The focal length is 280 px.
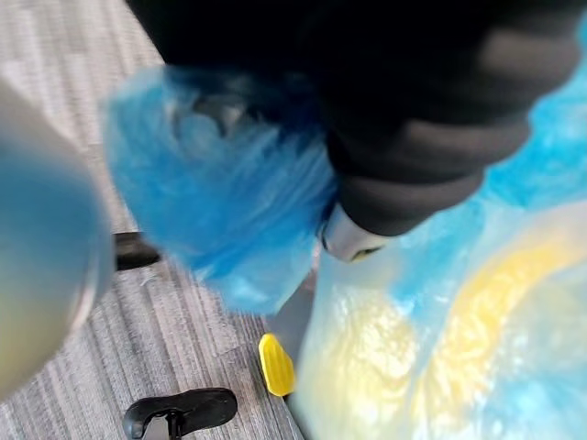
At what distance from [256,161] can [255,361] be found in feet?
2.045

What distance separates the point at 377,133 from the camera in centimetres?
5.5

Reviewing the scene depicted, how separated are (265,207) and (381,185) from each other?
0.129 feet

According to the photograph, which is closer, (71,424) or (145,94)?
(145,94)

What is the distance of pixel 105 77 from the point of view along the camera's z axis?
0.558m

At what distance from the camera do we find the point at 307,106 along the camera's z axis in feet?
0.250

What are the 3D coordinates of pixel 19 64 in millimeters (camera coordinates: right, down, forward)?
(-535, -309, 511)

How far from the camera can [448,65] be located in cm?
4.2

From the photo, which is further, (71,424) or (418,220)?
(71,424)

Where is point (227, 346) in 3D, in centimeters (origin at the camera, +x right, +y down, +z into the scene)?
(-16.3, 25.5, 59.8)

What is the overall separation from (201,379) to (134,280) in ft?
0.806

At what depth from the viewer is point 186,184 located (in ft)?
0.288

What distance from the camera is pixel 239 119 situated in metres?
0.077

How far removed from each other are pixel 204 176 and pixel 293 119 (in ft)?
0.105

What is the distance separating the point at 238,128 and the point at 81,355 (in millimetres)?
670

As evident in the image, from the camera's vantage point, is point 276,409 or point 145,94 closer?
point 145,94

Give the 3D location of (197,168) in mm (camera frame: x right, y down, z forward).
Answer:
(-32, -18, 84)

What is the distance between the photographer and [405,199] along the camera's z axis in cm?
6.3

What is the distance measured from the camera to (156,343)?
0.564 meters

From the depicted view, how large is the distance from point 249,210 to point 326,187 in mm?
26

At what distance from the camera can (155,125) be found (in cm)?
8.0
